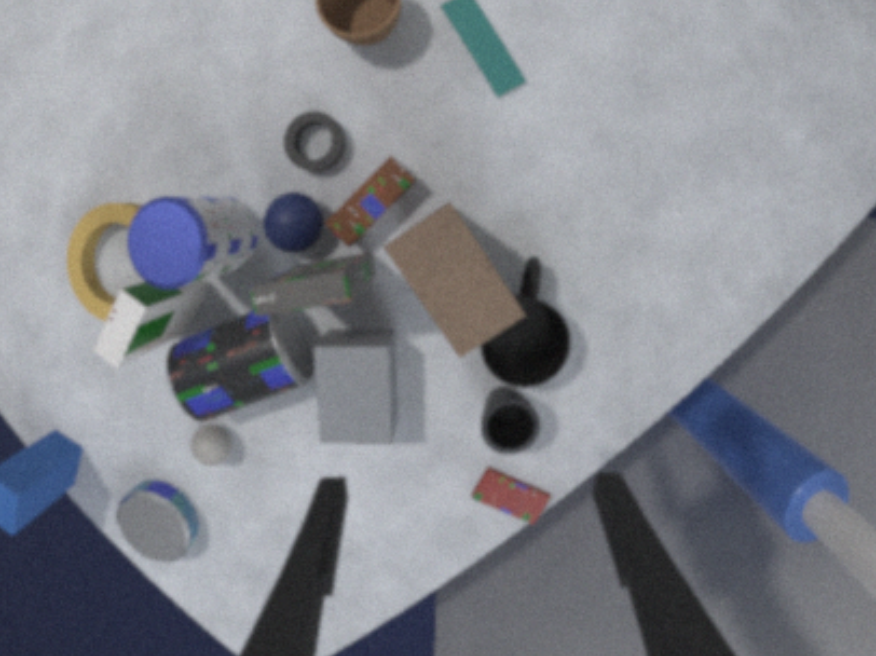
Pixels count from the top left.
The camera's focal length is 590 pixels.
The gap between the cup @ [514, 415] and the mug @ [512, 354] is 1 cm.
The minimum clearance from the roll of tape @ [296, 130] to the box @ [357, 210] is 3 cm.
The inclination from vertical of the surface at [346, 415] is 90°.
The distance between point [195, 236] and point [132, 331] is 8 cm.
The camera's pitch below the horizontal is 78°.
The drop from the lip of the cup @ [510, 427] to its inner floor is 5 cm.
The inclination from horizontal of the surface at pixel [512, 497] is 1°.
